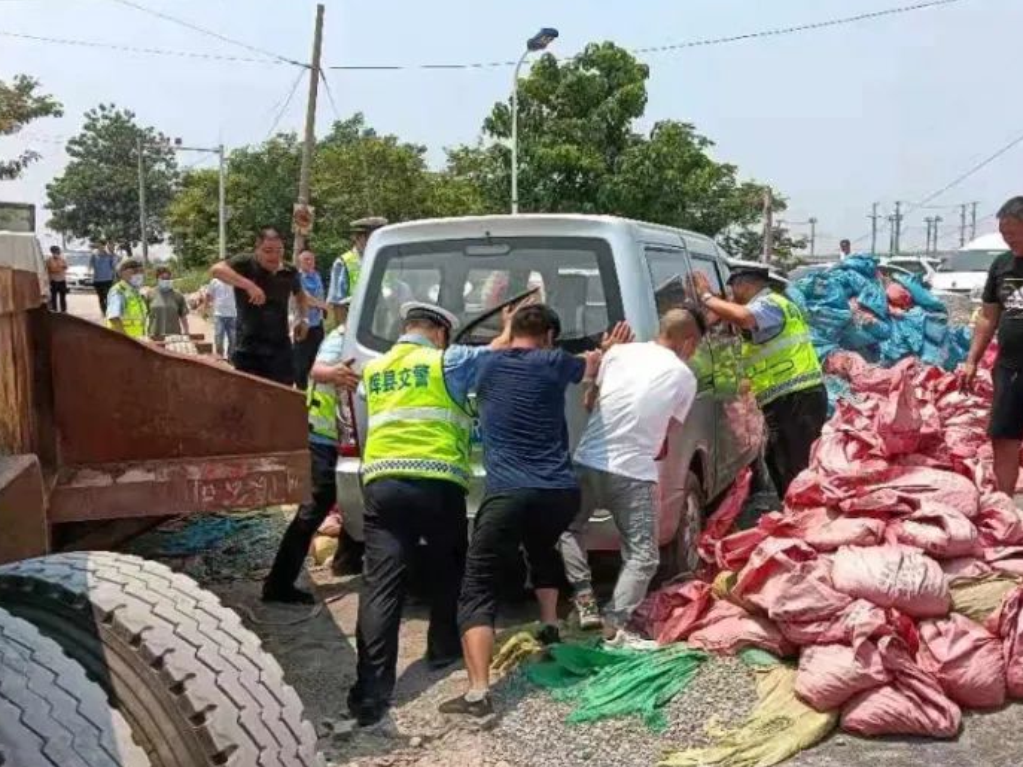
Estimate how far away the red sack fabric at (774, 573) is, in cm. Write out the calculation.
Edges: (739, 603), (800, 542)
True span ≈ 33.3 cm
Apparent span = √((800 - 739)² + (603 - 542)²) = 86 px
Focal length ≈ 1310 px
Distance = focal length × true span / apparent span = 1310 × 33.3 / 86 = 507.2 cm
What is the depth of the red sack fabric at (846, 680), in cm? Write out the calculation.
Edges: (794, 676), (888, 676)
True span ≈ 32.3 cm
Apparent span = 888 - 794 = 94 px
Distance = focal length × true span / apparent span = 1310 × 32.3 / 94 = 450.1 cm
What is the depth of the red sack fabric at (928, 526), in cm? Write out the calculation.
Edges: (898, 518), (975, 552)
True span ≈ 33.3 cm
Apparent span = √((975 - 898)² + (552 - 518)²) = 84 px
Distance = focal length × true span / apparent span = 1310 × 33.3 / 84 = 519.3 cm
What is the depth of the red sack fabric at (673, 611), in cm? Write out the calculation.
Edges: (701, 578), (652, 639)
True span ≈ 31.4 cm
Apparent span = √((701 - 652)² + (639 - 578)²) = 78 px
Distance = focal length × true span / apparent span = 1310 × 31.4 / 78 = 527.4 cm
